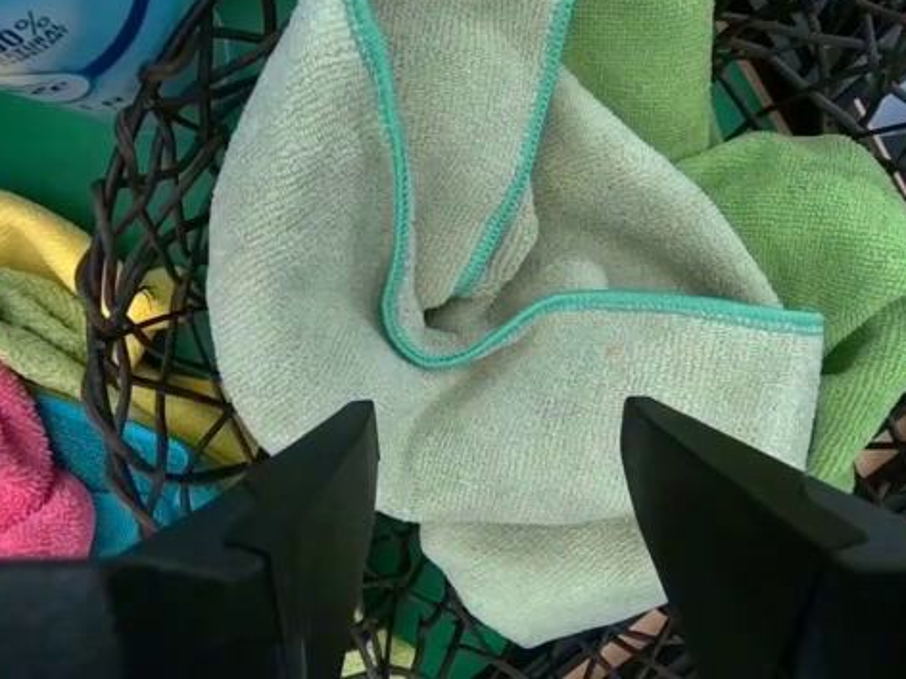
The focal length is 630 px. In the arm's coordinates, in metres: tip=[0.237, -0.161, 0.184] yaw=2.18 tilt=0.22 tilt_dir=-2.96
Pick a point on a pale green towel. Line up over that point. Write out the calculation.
Pale green towel: at (478, 315)
Where the gripper would land: (442, 340)
Error right in the picture ≈ 0.014 m
Error up in the picture ≈ 0.007 m
Picture right, in the arm's axes = (cos(yaw), sin(yaw)) = (cos(2.18), sin(2.18)) = (-0.572, 0.820)
Picture up, in the arm's axes = (-sin(yaw), cos(yaw)) = (-0.820, -0.572)
Move = error right · picture right + error up · picture up = 0.014 · (-0.572, 0.820) + 0.007 · (-0.820, -0.572) = (-0.014, 0.007) m
Goal = tip + move = (0.237, -0.161) + (-0.014, 0.007) = (0.223, -0.154) m
Distance to move = √((-0.014)² + 0.007²) = 0.016 m
Lined up already (within 0.02 m)? 0.016 < 0.02, so yes
